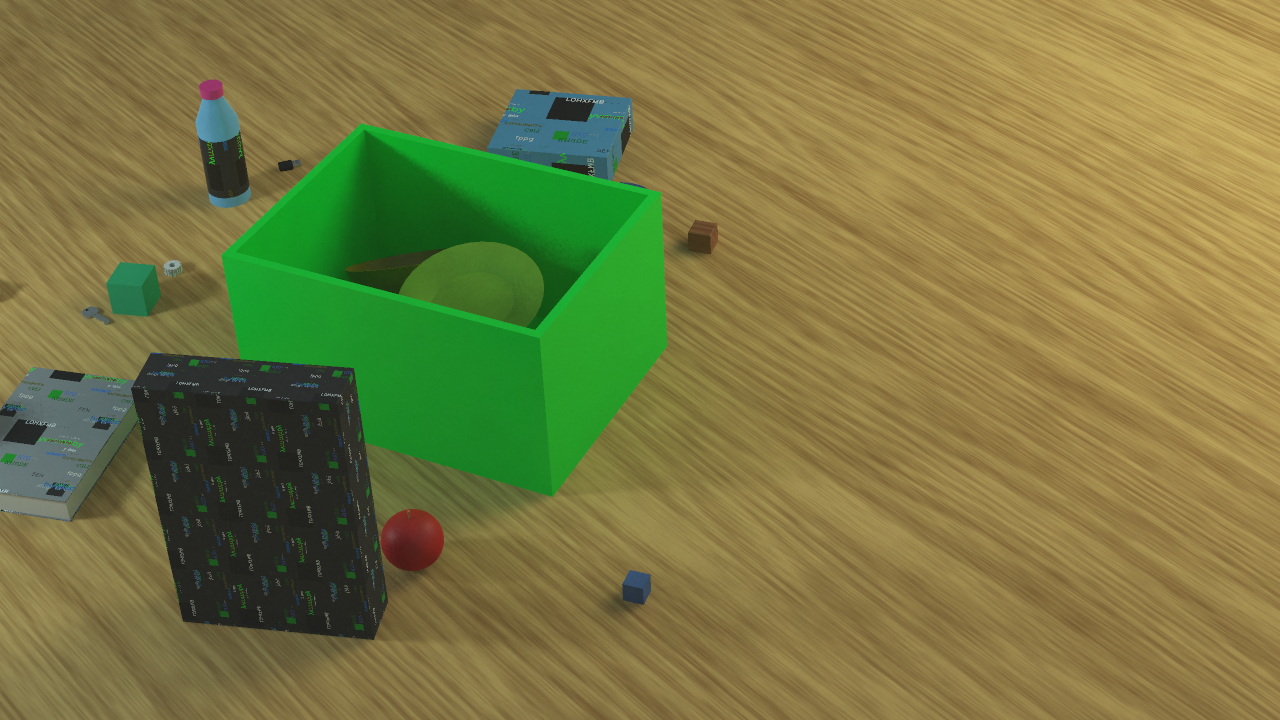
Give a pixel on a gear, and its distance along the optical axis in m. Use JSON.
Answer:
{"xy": [173, 268], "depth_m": 2.876}

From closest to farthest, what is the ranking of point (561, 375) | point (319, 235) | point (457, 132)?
point (561, 375) → point (319, 235) → point (457, 132)

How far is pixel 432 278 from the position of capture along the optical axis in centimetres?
260.8

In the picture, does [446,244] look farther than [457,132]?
No

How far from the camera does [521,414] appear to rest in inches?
96.76

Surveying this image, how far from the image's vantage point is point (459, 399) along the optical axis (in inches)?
97.94

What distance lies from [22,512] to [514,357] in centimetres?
59.1

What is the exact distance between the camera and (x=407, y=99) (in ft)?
10.52

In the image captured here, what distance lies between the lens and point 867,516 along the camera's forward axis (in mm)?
2466

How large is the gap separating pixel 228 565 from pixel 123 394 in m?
0.41

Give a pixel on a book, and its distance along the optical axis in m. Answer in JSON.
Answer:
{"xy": [60, 439], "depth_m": 2.580}

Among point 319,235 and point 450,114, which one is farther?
point 450,114

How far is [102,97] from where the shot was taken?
3.24 m

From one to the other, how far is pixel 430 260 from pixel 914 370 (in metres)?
0.58

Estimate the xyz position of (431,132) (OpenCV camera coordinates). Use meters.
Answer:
(-0.288, -0.314, 3.133)

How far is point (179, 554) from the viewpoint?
231.5cm

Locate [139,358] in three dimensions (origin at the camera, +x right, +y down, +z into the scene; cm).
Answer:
(-60.5, -0.2, 274.5)

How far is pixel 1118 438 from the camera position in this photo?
2554 millimetres

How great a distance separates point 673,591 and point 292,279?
54.5 cm
